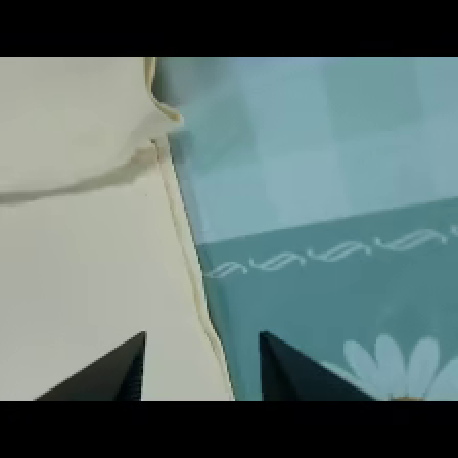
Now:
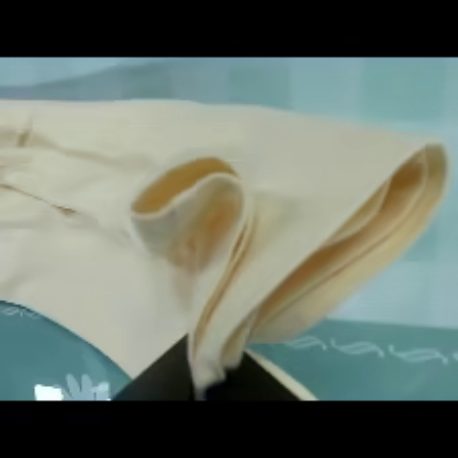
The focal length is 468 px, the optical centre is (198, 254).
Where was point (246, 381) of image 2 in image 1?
on the gripper
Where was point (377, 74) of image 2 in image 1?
out of view
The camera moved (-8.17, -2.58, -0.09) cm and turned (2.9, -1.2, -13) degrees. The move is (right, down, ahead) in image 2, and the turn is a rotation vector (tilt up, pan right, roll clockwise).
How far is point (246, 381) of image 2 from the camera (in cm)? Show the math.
Match in image 1: it moves with the camera, so can't triangulate
Estimated depth ≈ 14.2 cm
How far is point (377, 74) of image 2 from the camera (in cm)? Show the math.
Match in image 1: out of view, so can't triangulate
Estimated depth ≈ 25.2 cm
